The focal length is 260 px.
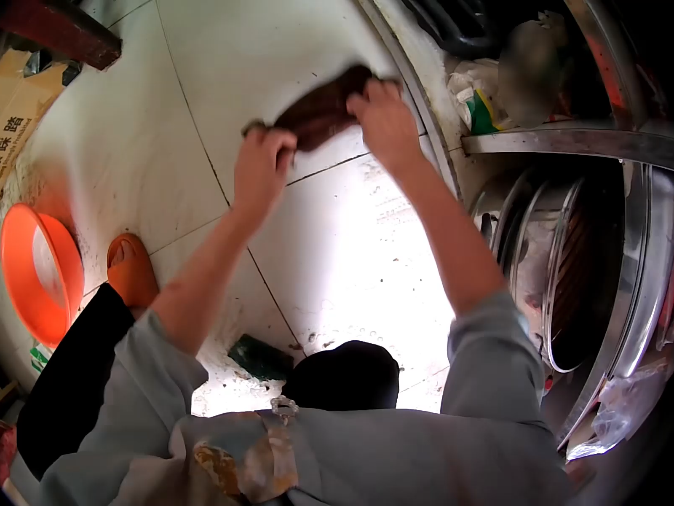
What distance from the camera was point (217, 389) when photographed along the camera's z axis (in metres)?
0.514

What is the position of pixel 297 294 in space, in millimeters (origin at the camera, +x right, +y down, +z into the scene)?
(-77, 81, 498)

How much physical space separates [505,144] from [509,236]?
0.479 ft

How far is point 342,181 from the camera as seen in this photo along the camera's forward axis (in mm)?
458

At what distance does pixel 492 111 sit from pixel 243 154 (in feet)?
1.287

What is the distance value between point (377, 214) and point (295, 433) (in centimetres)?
40.0

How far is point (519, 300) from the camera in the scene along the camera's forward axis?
0.309 m

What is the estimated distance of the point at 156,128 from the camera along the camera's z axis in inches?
14.00

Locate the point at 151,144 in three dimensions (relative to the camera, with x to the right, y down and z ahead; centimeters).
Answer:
(-34.3, -20.5, 36.2)

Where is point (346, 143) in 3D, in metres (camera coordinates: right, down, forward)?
(0.019, -0.201, 0.445)

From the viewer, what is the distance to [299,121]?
31.9cm

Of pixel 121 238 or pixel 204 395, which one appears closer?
pixel 121 238

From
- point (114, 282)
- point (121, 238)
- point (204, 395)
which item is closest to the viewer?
point (114, 282)

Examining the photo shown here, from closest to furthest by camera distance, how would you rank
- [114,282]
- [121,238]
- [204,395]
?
[114,282]
[121,238]
[204,395]

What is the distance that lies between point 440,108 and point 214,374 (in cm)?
71.8

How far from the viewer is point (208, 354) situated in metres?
0.490

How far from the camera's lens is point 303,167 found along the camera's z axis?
441 mm

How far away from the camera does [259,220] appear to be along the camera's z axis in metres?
0.289

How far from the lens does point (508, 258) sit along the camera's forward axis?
35.6 centimetres

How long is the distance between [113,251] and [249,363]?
0.366 m

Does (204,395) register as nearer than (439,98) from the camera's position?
No

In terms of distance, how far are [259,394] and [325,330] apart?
0.237 meters

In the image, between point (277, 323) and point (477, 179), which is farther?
point (277, 323)
